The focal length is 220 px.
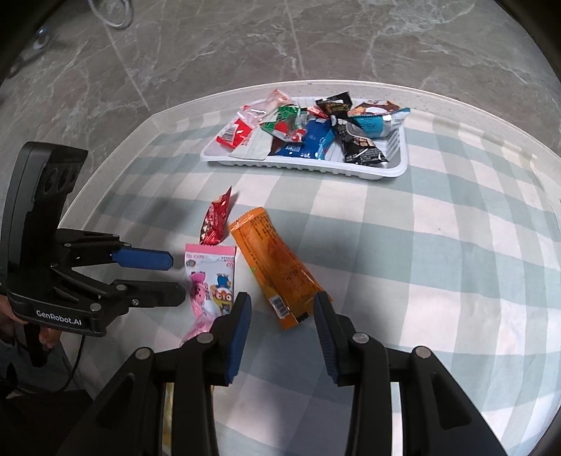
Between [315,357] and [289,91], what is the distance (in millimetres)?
405

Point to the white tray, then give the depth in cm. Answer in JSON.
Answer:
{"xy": [395, 167], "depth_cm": 18.4}

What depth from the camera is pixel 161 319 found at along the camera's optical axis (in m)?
0.186

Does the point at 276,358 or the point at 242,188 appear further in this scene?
the point at 242,188

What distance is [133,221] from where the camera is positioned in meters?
0.284

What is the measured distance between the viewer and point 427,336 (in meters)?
0.127

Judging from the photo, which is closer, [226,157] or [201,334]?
[201,334]

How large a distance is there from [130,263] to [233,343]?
0.472 ft

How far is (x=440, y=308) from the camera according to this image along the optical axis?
0.135 metres

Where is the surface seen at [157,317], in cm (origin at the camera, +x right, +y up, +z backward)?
(-13.0, -8.0, -18.8)

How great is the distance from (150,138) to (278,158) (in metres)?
0.479

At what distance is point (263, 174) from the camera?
0.863ft

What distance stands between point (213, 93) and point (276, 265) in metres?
0.429

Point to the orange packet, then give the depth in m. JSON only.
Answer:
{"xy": [277, 267], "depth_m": 0.180}

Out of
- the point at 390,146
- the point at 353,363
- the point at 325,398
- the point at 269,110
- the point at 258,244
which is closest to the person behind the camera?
the point at 353,363

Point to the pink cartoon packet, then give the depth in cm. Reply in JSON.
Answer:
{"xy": [210, 277], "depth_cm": 17.5}

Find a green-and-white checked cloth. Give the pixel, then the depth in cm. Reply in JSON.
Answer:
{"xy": [456, 246], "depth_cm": 15.6}

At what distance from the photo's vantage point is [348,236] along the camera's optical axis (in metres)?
0.190

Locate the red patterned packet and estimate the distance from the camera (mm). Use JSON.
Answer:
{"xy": [216, 221], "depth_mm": 206}

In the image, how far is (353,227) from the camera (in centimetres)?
19.4

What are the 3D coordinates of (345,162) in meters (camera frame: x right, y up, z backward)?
(0.074, 0.090, -0.224)

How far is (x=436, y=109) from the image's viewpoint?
0.237 metres
